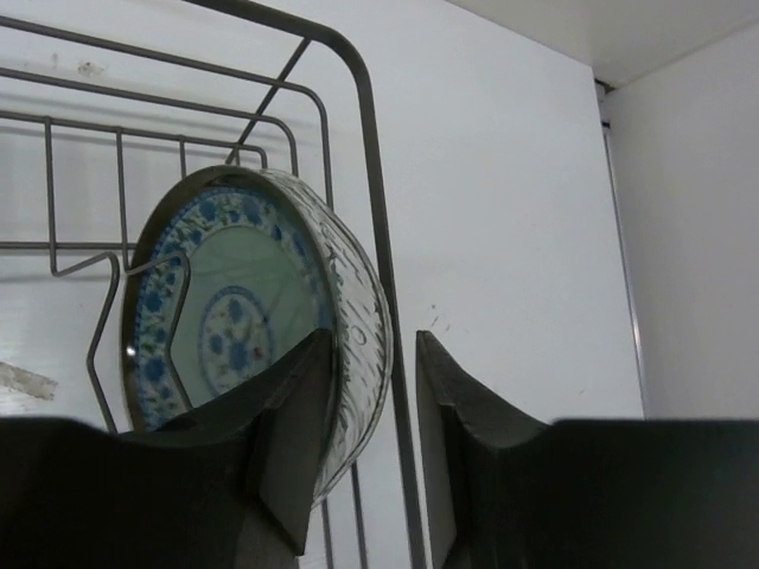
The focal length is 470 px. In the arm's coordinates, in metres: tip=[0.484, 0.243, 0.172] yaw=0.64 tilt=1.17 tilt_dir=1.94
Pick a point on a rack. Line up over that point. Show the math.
Rack: pixel (103, 251)
Going straight down, the gripper lands at: (360, 342)
Offset right in the image: about -0.079 m
Offset up in the image: about 0.054 m
Image right, in the arm's axes = (cos(yaw), sin(yaw)) = (cos(0.64), sin(0.64)) = (0.802, 0.597)
Image up, in the arm's axes = (-sin(yaw), cos(yaw)) = (-0.597, 0.802)
Move = offset right * image right + offset up * image up = -0.079 * (0.802, 0.597) + 0.054 * (-0.597, 0.802) = (-0.096, -0.004) m
Target = tip + move = (0.484, 0.243) + (-0.096, -0.004) = (0.388, 0.239) m
Length of the move = sqrt((-0.096)^2 + (-0.004)^2) = 0.096 m
Already lined up (within 0.02 m)? 0.096 >= 0.02, so no
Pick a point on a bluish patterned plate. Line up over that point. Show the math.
Bluish patterned plate: pixel (259, 296)
Going straight down, the gripper lands at: (360, 342)
Offset right in the image: about -0.022 m
Offset up in the image: about 0.020 m
Image right, in the arm's axes = (cos(yaw), sin(yaw)) = (cos(0.64), sin(0.64)) = (0.802, 0.597)
Image up, in the arm's axes = (-sin(yaw), cos(yaw)) = (-0.597, 0.802)
Move = offset right * image right + offset up * image up = -0.022 * (0.802, 0.597) + 0.020 * (-0.597, 0.802) = (-0.030, 0.003) m
Target = tip + move = (0.484, 0.243) + (-0.030, 0.003) = (0.454, 0.246) m
Length of the move = sqrt((-0.030)^2 + 0.003^2) = 0.030 m
Already lined up (within 0.02 m)? 0.030 >= 0.02, so no
